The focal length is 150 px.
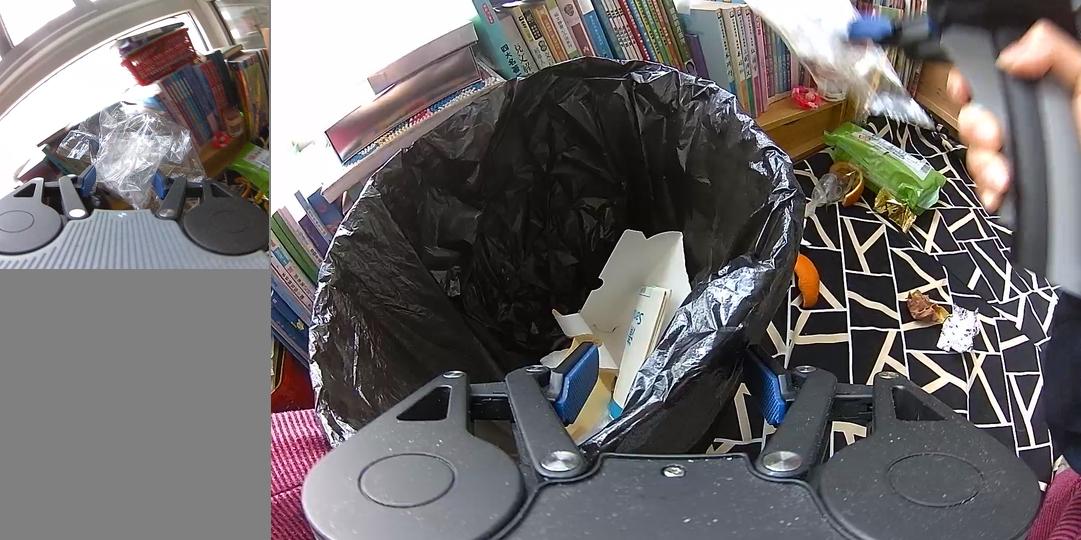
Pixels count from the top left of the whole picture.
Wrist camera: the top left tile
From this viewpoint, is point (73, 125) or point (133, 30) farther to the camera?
point (133, 30)

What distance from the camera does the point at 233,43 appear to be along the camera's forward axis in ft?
1.466

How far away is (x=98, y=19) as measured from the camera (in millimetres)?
357

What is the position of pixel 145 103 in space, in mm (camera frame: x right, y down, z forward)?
(26, -75, 366)

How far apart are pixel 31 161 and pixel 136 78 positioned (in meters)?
0.374

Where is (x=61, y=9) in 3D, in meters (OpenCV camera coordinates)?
(-0.232, -0.414, 0.336)

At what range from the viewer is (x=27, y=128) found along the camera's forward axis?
518 millimetres

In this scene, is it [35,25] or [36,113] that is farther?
[36,113]

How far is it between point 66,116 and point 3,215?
560 mm

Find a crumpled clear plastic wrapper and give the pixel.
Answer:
(130, 149)

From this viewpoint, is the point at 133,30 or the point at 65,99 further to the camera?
the point at 65,99

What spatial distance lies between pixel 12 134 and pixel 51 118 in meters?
0.207

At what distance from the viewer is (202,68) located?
35.0cm

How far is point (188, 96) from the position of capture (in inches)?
14.39

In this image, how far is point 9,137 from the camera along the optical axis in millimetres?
505

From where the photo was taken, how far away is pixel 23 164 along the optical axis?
0.491 meters

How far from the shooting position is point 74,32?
35.6cm

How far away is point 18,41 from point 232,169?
2.442 ft
